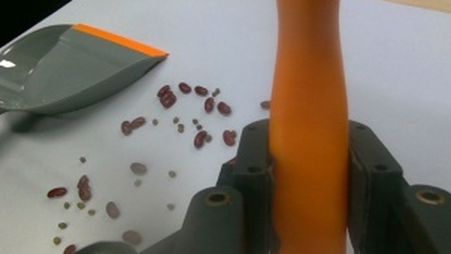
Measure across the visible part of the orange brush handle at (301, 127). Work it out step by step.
Actual size ~ 2.0 cm
Edges: (271, 127), (347, 127)
Apparent size = 347 - 271 = 76 px
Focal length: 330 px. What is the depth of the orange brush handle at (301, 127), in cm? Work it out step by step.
Distance from the camera = focal length * actual size / apparent size = 330 * 2.0 / 76 = 8.7 cm
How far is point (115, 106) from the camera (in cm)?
32.5
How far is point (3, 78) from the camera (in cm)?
35.3
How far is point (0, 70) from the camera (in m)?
0.36
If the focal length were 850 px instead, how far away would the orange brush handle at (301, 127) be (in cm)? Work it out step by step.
Distance from the camera = focal length * actual size / apparent size = 850 * 2.0 / 76 = 22.4 cm
